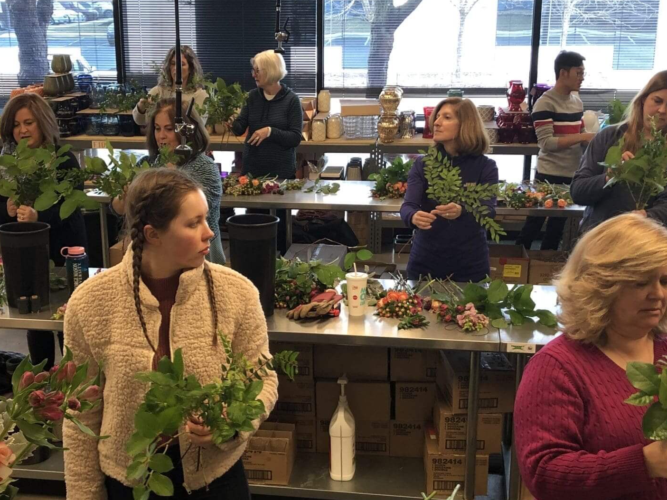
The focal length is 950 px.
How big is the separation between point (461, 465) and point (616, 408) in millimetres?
1814

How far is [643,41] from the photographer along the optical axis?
319 inches

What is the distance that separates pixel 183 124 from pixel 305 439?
214 centimetres

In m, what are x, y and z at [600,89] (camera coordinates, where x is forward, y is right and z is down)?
(8.13, 2.23, -1.34)

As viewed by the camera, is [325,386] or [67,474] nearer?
[67,474]

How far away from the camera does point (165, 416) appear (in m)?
1.45

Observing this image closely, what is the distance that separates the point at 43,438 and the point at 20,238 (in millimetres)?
2295

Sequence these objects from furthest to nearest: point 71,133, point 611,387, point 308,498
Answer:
1. point 71,133
2. point 308,498
3. point 611,387

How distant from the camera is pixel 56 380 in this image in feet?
4.17

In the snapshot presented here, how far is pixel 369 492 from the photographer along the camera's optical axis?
3.68 meters

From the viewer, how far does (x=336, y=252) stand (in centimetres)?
643

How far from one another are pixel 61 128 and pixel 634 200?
16.8ft

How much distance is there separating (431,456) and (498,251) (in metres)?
3.20

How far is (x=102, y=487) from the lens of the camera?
2301 mm

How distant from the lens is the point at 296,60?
8.42 meters

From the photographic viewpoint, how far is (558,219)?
6.90 m

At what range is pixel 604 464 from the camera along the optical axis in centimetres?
184

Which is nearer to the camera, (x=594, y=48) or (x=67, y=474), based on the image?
(x=67, y=474)

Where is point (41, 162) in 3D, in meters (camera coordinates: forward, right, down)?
(3.48, -1.08, -0.32)

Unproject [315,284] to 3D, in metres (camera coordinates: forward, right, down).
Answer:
(3.74, -0.07, 0.14)

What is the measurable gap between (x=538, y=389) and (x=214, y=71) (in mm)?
6936

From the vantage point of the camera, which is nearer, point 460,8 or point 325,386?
point 325,386

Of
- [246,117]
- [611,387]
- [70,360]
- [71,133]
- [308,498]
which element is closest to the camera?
[70,360]
